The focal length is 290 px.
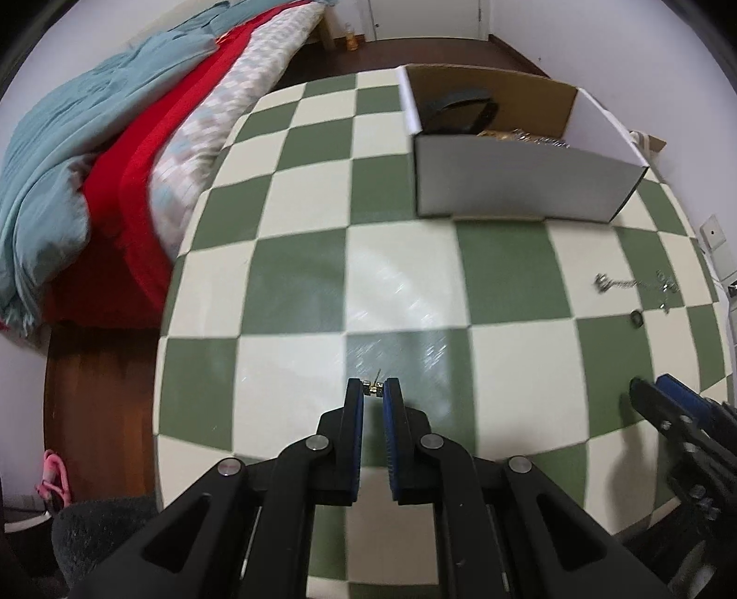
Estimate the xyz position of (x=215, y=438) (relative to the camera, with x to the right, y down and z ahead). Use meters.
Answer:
(-0.103, 0.092, 0.155)

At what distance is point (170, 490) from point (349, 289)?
20.9 centimetres

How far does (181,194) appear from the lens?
27.7 cm

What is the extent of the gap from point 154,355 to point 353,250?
0.861m

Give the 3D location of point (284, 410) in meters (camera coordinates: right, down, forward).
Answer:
(-0.051, 0.067, 0.159)

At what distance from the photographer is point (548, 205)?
0.172 metres

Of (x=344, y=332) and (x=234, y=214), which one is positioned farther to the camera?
(x=234, y=214)

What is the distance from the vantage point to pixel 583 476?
0.112m

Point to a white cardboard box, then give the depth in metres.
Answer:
(518, 181), 0.157 metres

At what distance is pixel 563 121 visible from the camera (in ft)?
0.653

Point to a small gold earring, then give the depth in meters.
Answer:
(372, 389), 0.134 meters

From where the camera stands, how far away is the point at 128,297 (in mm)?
390

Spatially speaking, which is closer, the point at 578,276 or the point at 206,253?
the point at 578,276

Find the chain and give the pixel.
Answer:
(634, 285)

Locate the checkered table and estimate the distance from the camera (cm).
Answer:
(293, 285), 19.1 cm

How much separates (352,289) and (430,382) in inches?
2.99

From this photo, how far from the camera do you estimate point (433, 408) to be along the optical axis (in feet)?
0.485

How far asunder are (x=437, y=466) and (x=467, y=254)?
0.485ft

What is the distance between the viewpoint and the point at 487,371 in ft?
0.496

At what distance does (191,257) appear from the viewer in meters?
0.221

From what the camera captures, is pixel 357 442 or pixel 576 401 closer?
pixel 357 442
